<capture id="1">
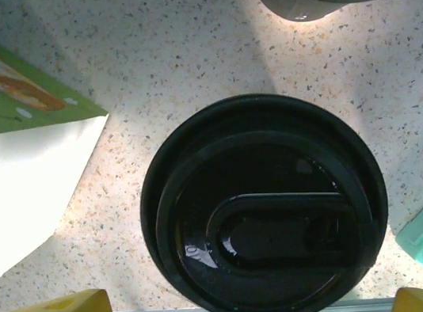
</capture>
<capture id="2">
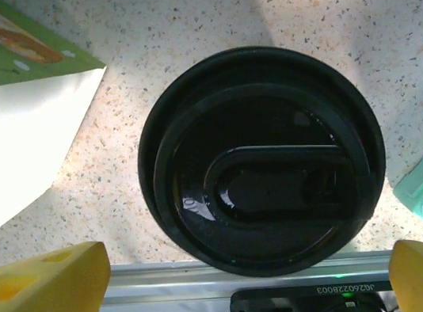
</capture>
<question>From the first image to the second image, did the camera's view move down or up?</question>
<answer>Down.</answer>
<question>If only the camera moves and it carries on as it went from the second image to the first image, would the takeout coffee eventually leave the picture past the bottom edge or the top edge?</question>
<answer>The bottom edge.</answer>
